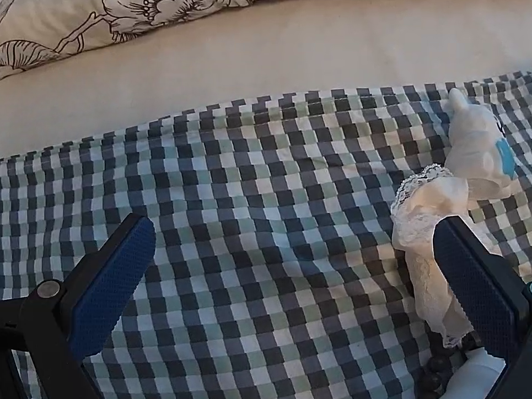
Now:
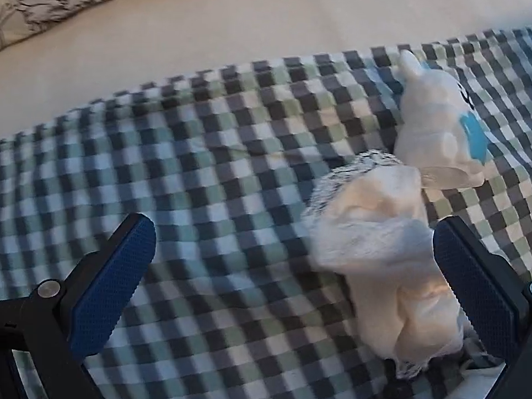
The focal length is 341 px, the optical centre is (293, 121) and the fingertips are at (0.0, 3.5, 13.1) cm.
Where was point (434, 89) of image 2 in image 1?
[477, 119]
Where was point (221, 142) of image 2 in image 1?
[306, 154]
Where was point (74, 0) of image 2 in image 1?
[159, 17]
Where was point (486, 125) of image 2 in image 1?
[513, 151]
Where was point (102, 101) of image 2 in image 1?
[195, 112]
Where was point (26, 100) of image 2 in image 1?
[108, 103]
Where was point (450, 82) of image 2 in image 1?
[488, 114]
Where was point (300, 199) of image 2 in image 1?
[370, 203]
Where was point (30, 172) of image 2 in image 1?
[123, 168]
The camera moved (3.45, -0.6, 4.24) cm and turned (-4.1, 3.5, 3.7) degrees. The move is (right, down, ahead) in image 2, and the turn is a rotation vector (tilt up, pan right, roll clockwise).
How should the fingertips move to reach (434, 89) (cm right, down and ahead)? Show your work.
Match in image 1: (477, 119)
Lens distortion: too large to triangulate
Depth ≈ 15.4 cm
Right of the camera ≈ 6.8 cm
Down from the camera ≈ -1.6 cm
From the fingertips = (right, down, depth) - fingertips = (6.8, -1.6, 15.4) - (0.0, 3.5, 13.1) = (6.8, -5.1, 2.3) cm
Would closing now pinch that exact spot? no
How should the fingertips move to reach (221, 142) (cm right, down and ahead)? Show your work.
Match in image 1: (306, 154)
Lens distortion: small
With the camera's turn undone = (306, 154) rotated by (4.1, -3.5, -3.7) degrees = (286, 129)
Disparity in x = 286 - 221 = 65 px
Pixels from centre = 286 - 293 = -7 px
Depth = (focal length × move right - pixels from centre × move ahead) / disparity = (341 × 3.45 - (-7) × 4.24) / 65 = (1176.45 - (-29.68)) / 65 = 1206.13 / 65 = 18.6 cm
Right of the camera = (x - centre x) × depth / focal length = (221 - 293) × 18.6 / 341 = -3.9 cm
Down from the camera = (y - centre y) × depth / focal length = (142 - 121) × 18.6 / 341 = 1.1 cm
From the fingertips = (right, down, depth) - fingertips = (-3.9, 1.1, 18.6) - (0.0, 3.5, 13.1) = (-3.9, -2.4, 5.5) cm
Would closing now pinch that exact spot? no
